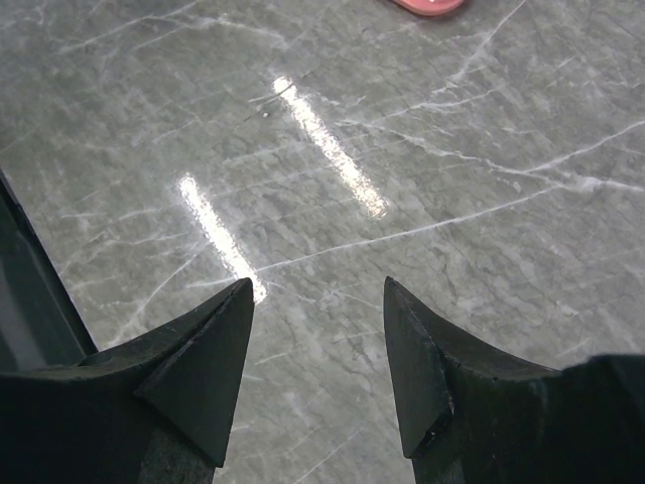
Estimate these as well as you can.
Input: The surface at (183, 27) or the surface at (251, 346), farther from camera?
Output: The surface at (183, 27) is more distant.
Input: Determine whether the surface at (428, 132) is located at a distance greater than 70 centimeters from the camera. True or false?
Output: False
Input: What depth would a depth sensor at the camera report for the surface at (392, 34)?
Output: Depth: 36.1 centimeters.
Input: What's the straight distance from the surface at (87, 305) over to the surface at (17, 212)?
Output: They're about 12.8 centimeters apart.
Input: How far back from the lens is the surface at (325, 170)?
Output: I'd say 35.3 centimeters.
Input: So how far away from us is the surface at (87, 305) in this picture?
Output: Estimated at 37.2 centimeters.
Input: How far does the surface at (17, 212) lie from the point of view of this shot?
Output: 39.8 centimeters from the camera.
